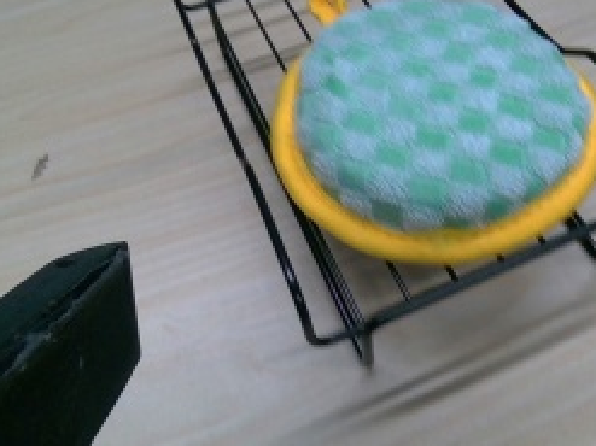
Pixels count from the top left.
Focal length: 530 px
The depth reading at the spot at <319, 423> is 7.4 inches.
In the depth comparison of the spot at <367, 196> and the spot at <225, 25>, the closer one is the spot at <367, 196>.
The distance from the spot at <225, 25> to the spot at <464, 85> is 7.1 inches.
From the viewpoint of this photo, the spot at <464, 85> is 7.1 inches away.
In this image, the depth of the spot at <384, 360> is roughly 7.7 inches.
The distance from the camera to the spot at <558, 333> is 7.6 inches.
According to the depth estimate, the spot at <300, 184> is 7.3 inches from the camera.
